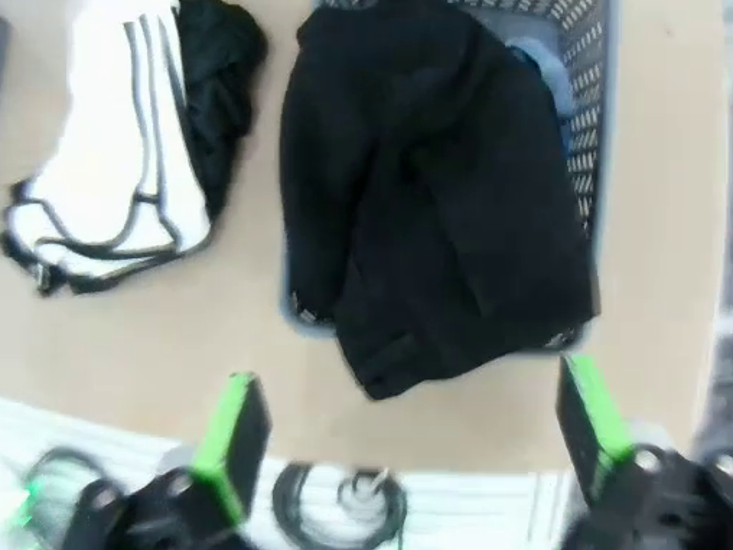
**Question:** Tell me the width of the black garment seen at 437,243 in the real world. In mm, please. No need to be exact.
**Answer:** Around 183 millimeters.

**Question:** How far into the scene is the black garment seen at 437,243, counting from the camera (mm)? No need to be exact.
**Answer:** Around 296 millimeters.

